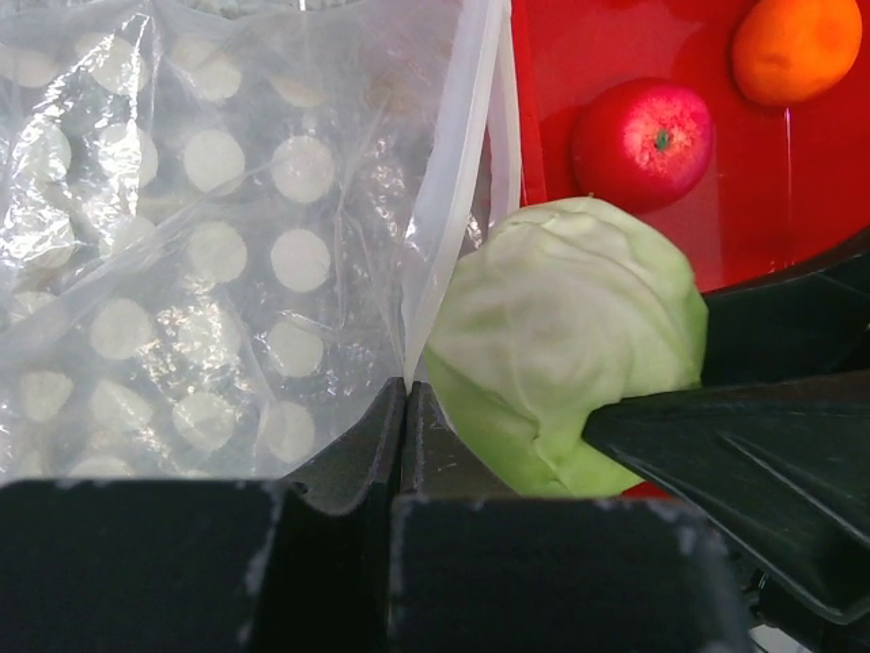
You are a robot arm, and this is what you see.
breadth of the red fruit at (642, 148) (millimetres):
74
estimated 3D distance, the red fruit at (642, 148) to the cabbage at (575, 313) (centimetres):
17.9
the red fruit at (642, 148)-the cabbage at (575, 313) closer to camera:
cabbage
